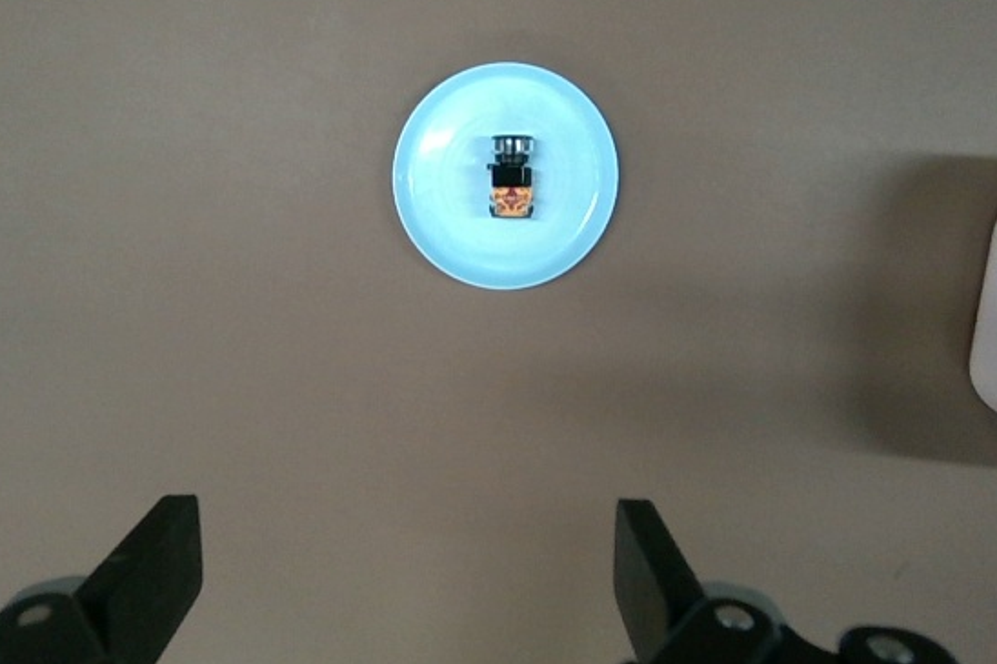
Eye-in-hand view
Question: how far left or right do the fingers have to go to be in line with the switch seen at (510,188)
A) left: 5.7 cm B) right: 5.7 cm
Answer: B

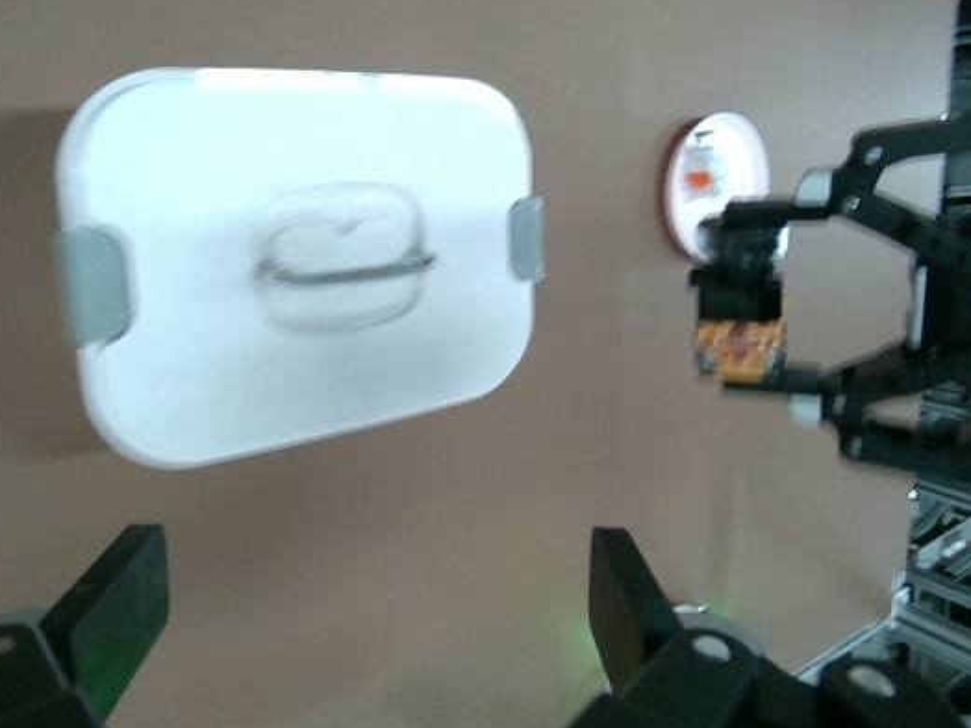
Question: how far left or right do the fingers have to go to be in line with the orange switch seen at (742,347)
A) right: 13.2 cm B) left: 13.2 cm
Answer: A

